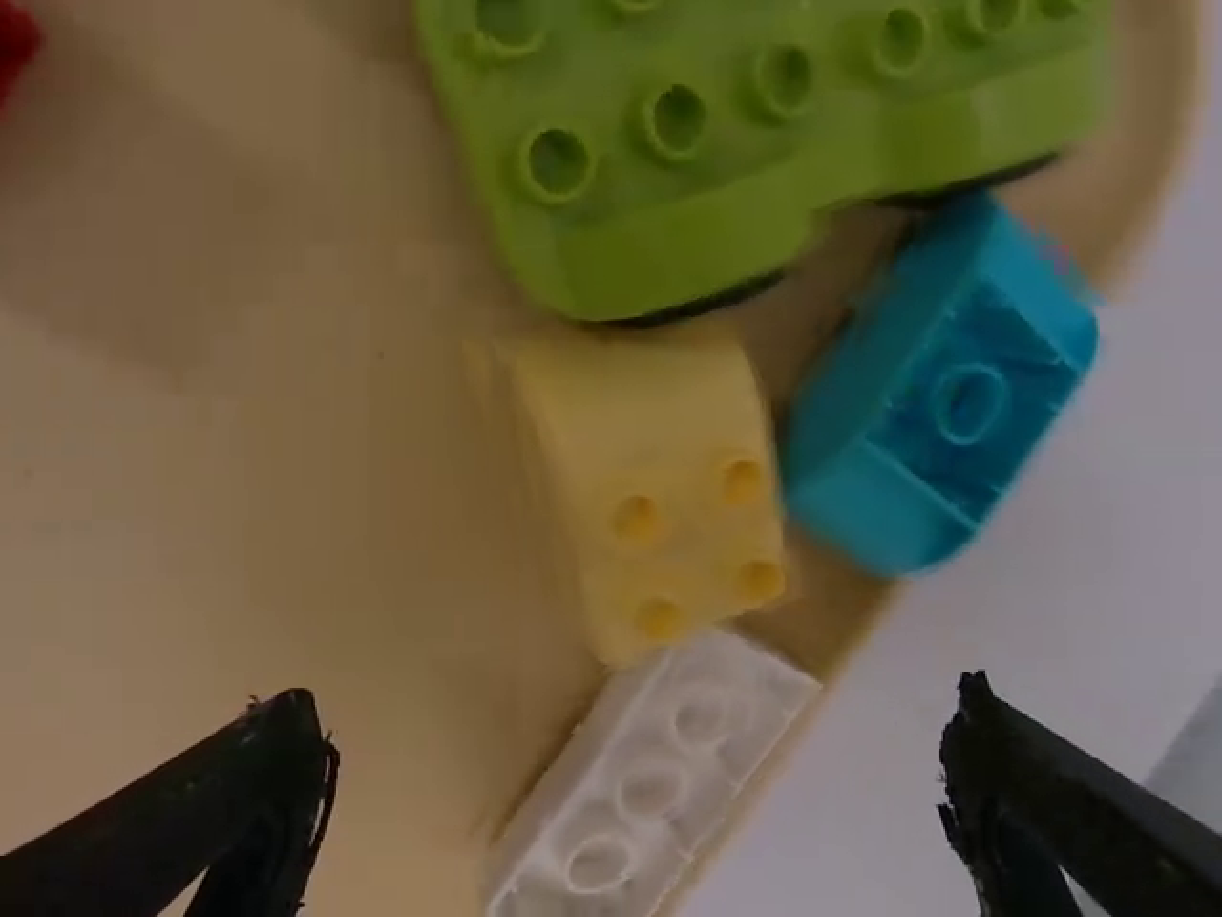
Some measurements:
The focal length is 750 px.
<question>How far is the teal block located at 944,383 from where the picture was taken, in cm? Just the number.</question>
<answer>11.5</answer>
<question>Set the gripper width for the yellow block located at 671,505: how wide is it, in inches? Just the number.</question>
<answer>1.4</answer>
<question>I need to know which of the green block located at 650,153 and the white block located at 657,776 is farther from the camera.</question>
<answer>white block</answer>
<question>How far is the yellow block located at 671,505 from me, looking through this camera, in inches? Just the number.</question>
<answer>4.1</answer>
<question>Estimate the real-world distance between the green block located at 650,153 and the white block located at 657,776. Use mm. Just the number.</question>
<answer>101</answer>
